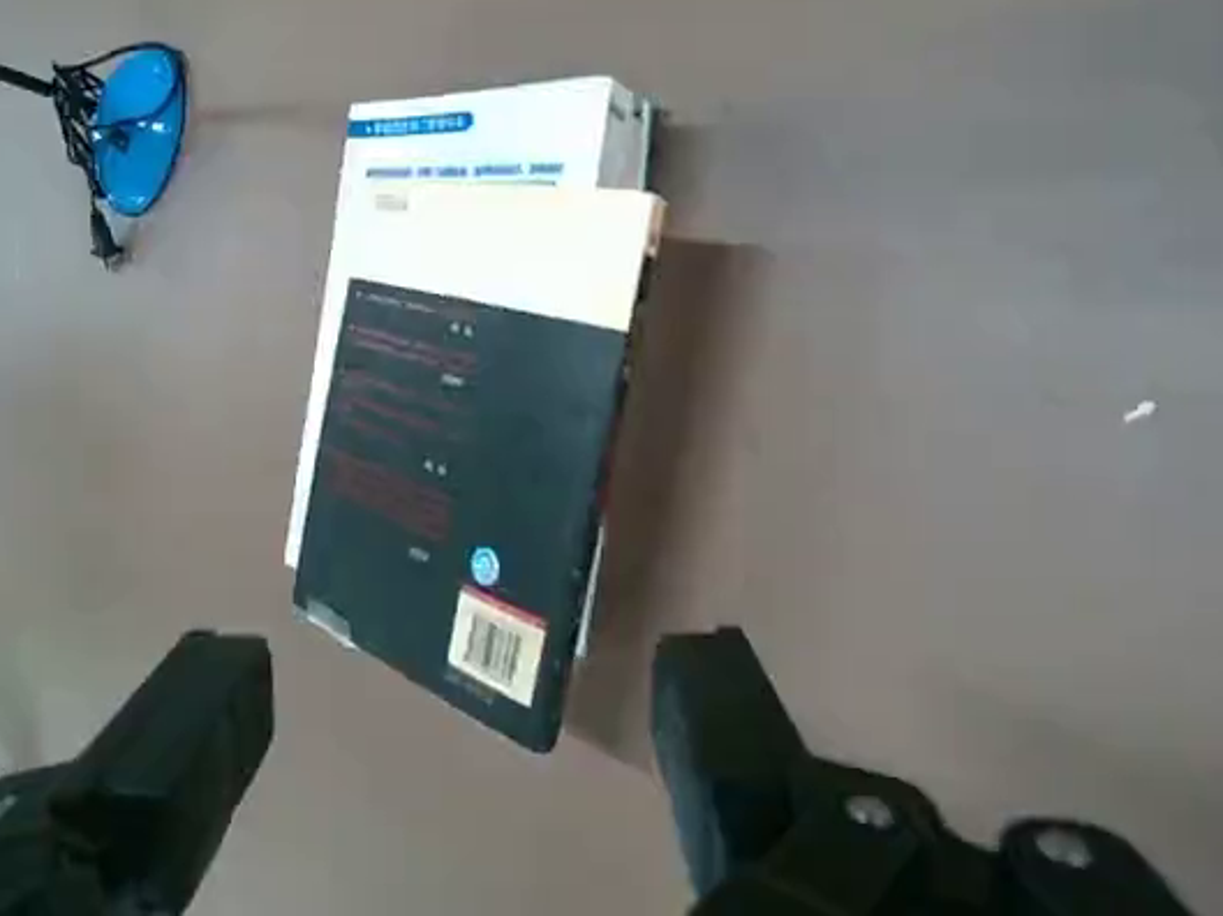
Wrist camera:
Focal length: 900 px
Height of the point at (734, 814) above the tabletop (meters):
0.217
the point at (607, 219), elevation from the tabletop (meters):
0.060
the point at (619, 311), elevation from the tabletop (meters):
0.058
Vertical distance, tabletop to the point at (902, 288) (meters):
0.000
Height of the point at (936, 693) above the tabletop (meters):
0.000
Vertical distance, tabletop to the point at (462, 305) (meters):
0.061
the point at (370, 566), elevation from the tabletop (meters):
0.060
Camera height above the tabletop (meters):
0.311
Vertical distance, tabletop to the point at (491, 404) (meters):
0.060
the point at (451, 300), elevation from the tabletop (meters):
0.061
